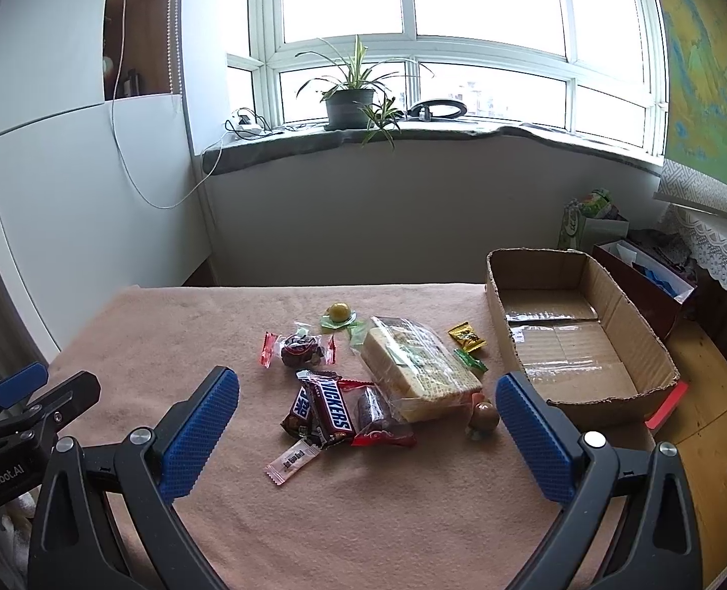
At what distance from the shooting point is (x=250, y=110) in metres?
1.142

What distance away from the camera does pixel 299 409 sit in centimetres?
26.3

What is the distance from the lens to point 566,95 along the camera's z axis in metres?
1.140

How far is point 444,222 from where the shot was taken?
0.821m

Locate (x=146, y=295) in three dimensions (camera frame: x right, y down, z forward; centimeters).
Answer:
(-39.4, 0.4, 46.8)

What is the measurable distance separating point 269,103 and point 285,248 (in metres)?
0.917

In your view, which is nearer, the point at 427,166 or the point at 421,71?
the point at 427,166

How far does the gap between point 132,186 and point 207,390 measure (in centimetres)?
69.6

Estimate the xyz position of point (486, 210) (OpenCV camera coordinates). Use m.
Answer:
(0.339, -0.232, 0.795)

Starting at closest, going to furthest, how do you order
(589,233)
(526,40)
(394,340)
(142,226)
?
(394,340)
(142,226)
(589,233)
(526,40)

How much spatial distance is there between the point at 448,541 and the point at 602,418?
0.160 metres

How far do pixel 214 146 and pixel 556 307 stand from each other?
0.923 metres

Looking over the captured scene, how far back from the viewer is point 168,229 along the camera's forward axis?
26.85 inches

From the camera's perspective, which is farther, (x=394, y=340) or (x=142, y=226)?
(x=142, y=226)

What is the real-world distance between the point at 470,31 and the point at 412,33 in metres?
0.307

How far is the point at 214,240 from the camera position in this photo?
2.907ft

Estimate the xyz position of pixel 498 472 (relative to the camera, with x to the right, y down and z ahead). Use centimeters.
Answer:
(10.9, 14.5, 20.6)

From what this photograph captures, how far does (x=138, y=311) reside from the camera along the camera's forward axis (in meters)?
0.429

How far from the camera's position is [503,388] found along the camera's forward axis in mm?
98

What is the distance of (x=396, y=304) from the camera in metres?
0.411

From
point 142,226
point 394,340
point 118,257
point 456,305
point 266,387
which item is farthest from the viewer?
point 142,226

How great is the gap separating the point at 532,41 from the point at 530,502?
6.058ft

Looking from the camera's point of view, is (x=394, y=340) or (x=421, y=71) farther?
(x=421, y=71)
